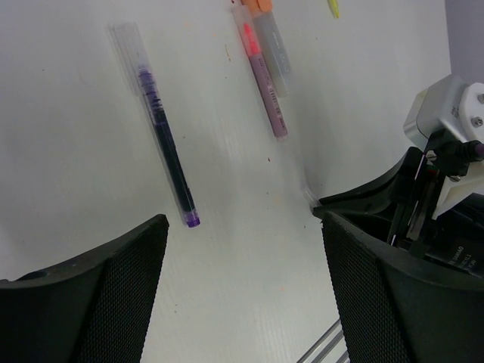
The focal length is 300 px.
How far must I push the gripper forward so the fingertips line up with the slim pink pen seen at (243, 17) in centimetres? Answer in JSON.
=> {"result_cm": 18.3}
